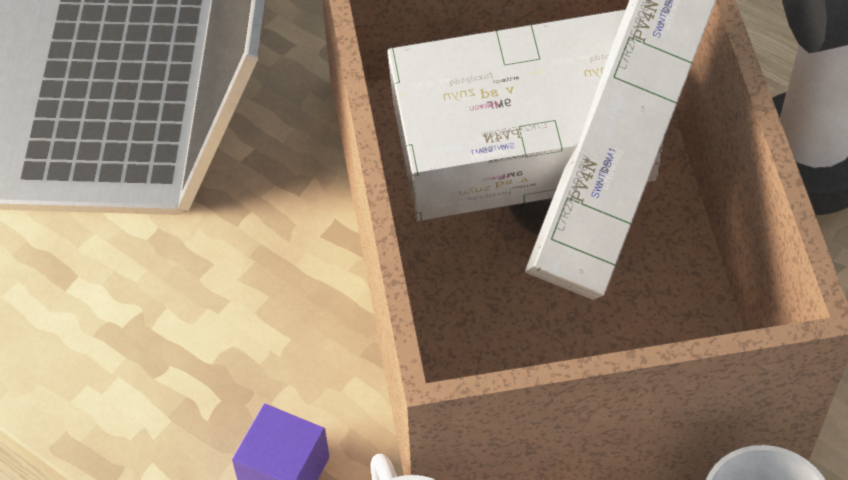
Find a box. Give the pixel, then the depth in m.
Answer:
[497,111], 1.044 m

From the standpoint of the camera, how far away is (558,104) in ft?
3.427

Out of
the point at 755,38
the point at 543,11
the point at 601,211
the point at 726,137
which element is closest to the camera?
the point at 601,211

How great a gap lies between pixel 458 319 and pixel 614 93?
217 mm

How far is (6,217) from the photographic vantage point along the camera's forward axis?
3.984 ft

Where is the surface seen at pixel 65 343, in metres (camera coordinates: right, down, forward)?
(-0.247, 0.071, 1.155)

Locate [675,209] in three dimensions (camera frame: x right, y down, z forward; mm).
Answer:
(180, -22, 1203)

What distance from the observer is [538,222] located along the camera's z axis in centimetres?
115.1

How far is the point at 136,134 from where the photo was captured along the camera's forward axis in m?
1.238

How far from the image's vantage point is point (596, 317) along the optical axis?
1.155 m

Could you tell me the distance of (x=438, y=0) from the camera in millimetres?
1211

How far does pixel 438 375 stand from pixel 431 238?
0.111 metres

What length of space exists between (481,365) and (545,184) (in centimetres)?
14.4

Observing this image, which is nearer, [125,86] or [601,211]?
[601,211]

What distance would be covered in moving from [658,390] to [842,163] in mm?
303

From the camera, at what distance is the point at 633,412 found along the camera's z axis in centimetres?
98.6

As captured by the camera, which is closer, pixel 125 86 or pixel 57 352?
pixel 57 352

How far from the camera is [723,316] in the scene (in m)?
1.153
